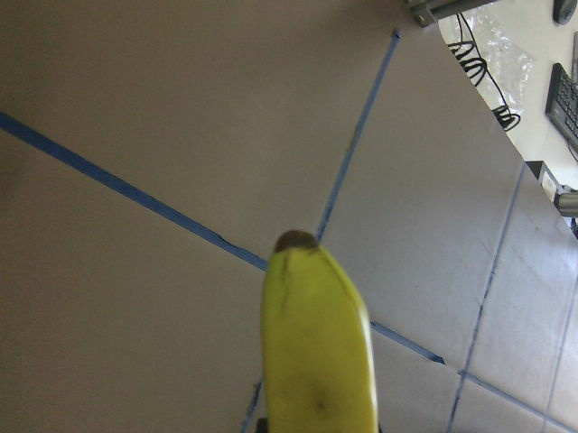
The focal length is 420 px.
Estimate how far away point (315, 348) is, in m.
0.126
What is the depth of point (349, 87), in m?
0.477
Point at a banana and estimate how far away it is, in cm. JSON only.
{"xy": [318, 360], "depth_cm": 12.5}
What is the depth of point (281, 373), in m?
0.127
